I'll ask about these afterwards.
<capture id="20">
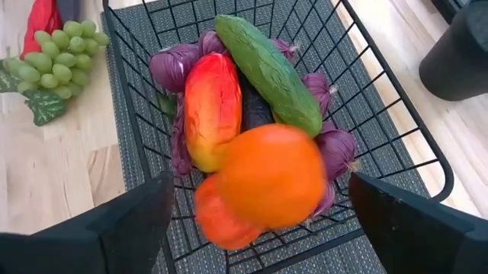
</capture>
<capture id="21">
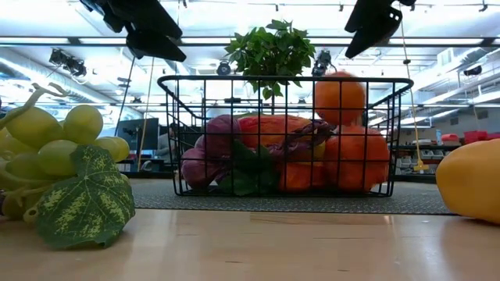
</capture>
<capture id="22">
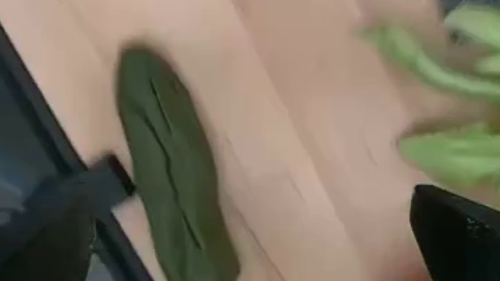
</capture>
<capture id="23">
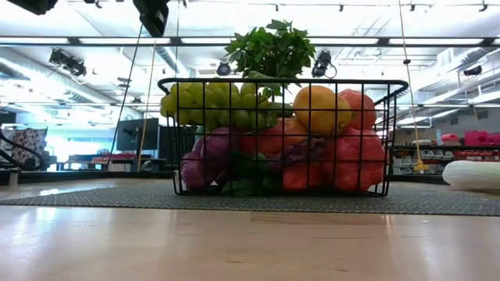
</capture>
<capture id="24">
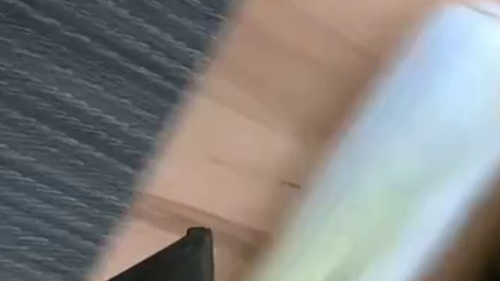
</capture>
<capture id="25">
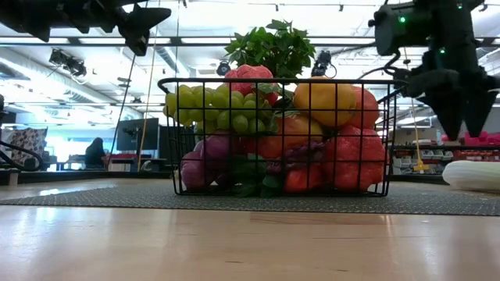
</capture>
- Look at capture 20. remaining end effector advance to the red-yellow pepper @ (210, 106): 13.1 cm
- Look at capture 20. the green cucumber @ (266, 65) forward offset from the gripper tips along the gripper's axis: 13.6 cm
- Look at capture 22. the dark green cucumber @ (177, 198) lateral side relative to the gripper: left
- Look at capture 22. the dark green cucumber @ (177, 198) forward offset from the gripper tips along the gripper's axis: 8.0 cm
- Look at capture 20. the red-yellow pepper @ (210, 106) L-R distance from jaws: left 4.1 cm
